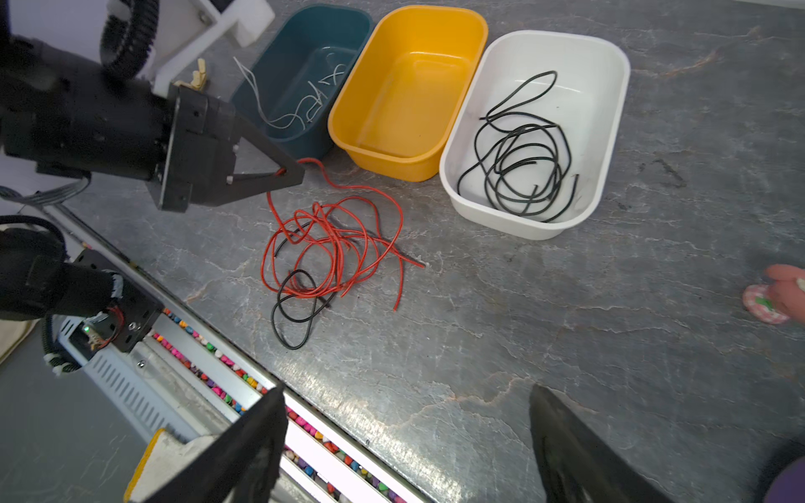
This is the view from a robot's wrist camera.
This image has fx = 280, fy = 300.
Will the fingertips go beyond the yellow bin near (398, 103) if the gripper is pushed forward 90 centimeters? Yes
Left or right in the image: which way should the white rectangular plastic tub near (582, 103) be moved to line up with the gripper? Left
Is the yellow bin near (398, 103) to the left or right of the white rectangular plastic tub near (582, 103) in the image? Left
